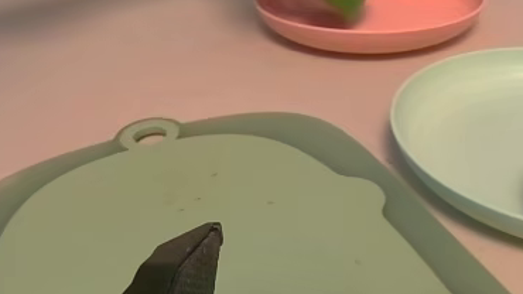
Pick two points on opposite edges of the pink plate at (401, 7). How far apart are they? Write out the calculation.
True size ~ 17.2 cm
Opposite edges: (257, 7), (482, 7)
Apparent size = 482 - 257 = 225 px
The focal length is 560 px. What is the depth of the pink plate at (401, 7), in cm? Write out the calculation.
Distance = focal length * true size / apparent size = 560 * 17.2 / 225 = 42.8 cm
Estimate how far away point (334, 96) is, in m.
0.344
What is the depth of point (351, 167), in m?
0.280
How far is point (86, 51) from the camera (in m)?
0.394
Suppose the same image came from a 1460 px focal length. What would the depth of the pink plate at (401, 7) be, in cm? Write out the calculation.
Distance = focal length * true size / apparent size = 1460 * 17.2 / 225 = 111.6 cm
